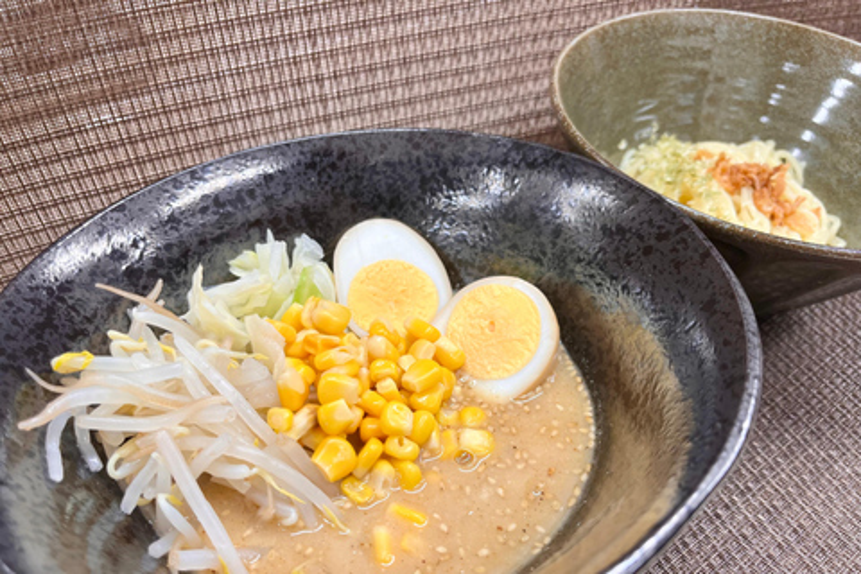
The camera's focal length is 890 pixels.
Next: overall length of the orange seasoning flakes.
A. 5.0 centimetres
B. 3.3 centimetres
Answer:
A
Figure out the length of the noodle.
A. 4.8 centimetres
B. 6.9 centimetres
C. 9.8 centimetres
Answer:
C
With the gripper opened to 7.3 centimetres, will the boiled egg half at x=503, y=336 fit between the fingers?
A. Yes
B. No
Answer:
A
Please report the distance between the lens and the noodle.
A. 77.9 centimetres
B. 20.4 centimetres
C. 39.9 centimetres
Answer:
C
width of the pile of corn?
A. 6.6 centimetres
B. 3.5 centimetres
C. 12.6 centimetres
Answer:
A
